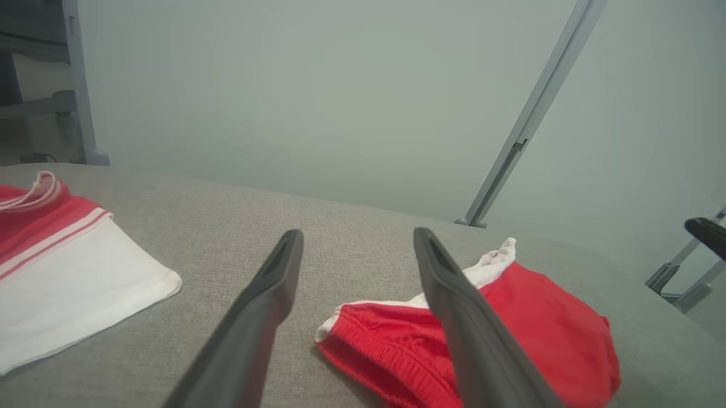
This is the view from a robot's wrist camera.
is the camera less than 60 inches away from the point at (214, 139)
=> yes
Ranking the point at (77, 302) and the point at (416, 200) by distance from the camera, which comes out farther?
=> I think the point at (416, 200).
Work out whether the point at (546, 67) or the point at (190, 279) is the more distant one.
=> The point at (546, 67) lies farther out.
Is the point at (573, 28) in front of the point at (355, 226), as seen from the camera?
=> no
